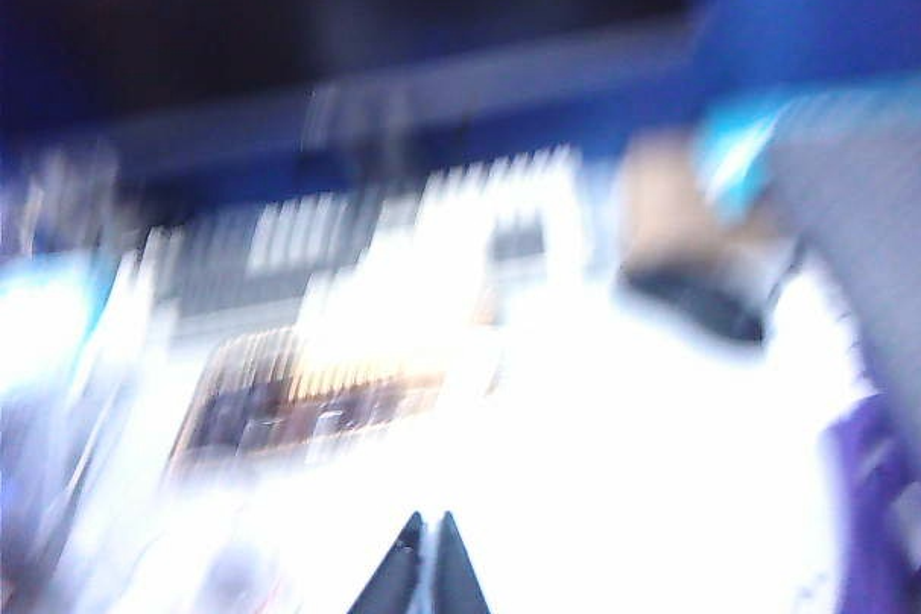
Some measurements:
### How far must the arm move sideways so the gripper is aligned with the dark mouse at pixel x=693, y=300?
right by 14.1 cm

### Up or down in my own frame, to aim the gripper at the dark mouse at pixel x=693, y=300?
down

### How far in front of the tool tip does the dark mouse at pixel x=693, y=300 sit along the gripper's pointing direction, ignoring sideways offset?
approx. 33.5 cm

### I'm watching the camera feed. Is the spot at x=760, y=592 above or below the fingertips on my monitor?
below

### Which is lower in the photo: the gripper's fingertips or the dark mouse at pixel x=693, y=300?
the gripper's fingertips

